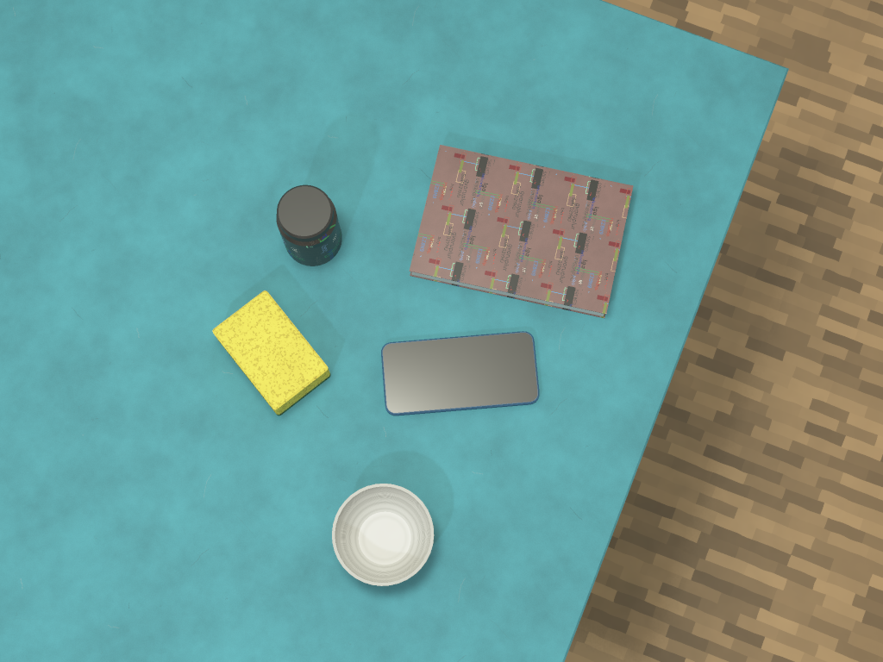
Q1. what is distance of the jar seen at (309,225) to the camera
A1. 150 centimeters

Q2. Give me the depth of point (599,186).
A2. 159 centimeters

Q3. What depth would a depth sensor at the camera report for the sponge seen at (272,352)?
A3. 154 centimeters

